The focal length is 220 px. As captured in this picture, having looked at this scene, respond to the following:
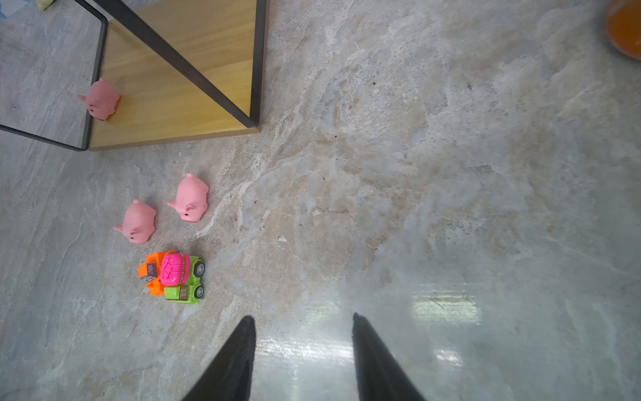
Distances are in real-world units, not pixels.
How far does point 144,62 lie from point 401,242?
0.393m

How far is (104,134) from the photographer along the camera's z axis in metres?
0.321

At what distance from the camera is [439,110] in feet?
0.637

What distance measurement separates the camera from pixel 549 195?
163 mm

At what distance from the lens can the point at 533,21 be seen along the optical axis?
0.593 ft

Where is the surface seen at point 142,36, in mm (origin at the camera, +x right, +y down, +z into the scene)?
(-92, -88, 128)

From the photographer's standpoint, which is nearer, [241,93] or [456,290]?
[456,290]

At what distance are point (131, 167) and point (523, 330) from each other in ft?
1.440

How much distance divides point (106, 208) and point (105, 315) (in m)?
0.133

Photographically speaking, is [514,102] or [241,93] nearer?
[514,102]

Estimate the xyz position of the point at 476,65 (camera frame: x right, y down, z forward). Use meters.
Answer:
(0.146, -0.106, 0.190)

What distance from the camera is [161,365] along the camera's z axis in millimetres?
249

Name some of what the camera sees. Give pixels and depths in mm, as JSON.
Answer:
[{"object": "floor", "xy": [416, 174], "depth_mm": 193}]

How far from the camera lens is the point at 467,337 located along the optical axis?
0.166 meters

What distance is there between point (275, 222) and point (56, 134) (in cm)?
43.6

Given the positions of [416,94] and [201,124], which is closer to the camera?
[416,94]

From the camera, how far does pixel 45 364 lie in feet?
1.016

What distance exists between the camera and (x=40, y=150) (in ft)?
1.280
